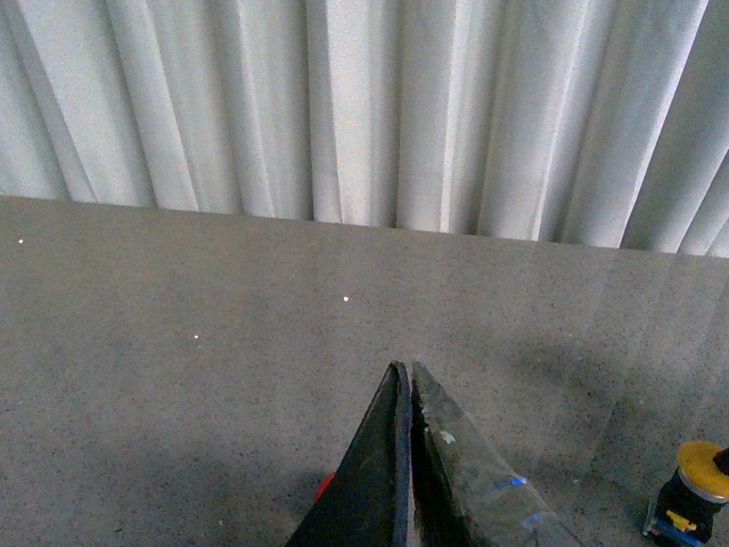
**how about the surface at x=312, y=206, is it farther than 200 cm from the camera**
nope

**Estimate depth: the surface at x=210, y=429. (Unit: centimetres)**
In this image, the depth of the surface at x=210, y=429 is roughly 38.8 cm.

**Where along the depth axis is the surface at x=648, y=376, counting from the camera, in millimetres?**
From the lens, the surface at x=648, y=376 is about 443 mm away.

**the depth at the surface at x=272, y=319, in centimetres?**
The camera sees the surface at x=272, y=319 at a depth of 52.3 cm.

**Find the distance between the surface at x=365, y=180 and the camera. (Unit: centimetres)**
Relative to the camera, the surface at x=365, y=180 sits at a depth of 69.3 cm.

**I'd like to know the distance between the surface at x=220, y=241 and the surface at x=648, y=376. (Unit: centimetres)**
As the crow flies, the surface at x=220, y=241 to the surface at x=648, y=376 is 57.8 cm.

